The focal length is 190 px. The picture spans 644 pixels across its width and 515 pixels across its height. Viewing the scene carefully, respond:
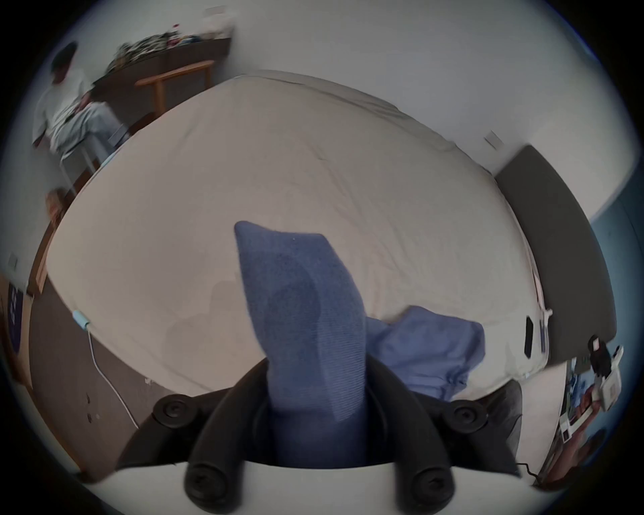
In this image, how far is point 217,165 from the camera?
13.04 inches

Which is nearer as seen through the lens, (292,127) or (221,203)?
(221,203)

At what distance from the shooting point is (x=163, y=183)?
0.279m

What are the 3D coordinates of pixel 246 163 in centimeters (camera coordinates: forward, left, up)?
(35.3, 16.1, 20.0)

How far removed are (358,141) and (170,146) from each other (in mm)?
539

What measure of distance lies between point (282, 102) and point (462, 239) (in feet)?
2.533

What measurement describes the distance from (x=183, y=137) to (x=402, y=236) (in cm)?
60.3

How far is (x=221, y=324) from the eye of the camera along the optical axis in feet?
0.715

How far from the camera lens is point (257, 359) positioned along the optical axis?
213 mm

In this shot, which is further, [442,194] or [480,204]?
[480,204]

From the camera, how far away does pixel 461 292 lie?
358mm

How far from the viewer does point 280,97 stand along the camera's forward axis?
573 millimetres

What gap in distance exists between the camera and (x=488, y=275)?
42.7cm

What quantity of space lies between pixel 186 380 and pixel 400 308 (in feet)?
1.110

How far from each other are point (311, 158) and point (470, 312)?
0.520 meters

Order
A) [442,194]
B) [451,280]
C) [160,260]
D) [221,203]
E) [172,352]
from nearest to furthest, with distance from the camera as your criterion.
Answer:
[172,352] → [160,260] → [221,203] → [451,280] → [442,194]

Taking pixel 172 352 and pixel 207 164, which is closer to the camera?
pixel 172 352

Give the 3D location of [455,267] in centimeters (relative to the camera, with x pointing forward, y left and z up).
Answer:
(38.8, -32.3, -2.3)

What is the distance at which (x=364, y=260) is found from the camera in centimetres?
32.0

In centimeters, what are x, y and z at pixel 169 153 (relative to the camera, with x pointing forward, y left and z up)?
(31.5, 36.9, 25.2)

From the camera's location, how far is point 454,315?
322mm

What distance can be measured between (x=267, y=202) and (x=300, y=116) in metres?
0.414

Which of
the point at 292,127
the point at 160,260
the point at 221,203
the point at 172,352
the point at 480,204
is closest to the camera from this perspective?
the point at 172,352
